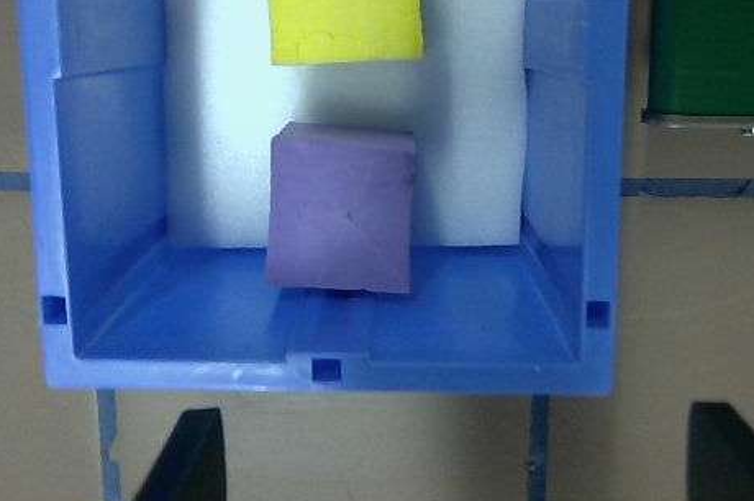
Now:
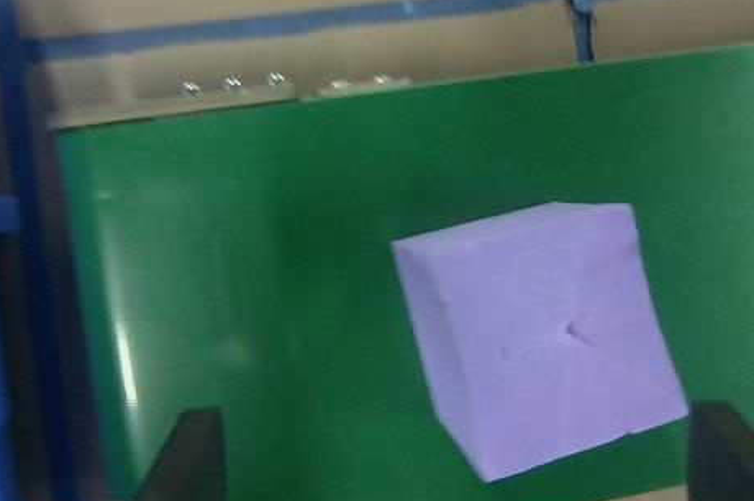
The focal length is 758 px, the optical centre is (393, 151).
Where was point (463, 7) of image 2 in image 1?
out of view
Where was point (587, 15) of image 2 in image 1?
out of view
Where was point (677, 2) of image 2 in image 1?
out of view
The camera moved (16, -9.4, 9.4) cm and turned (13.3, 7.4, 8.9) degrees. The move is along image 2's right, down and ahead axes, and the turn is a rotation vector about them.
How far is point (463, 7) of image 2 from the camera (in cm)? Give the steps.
In image 1: out of view, so can't triangulate
Depth by eye ~ 33.0 cm
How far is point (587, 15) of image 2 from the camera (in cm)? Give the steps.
In image 1: out of view, so can't triangulate
Depth by eye ~ 33.7 cm
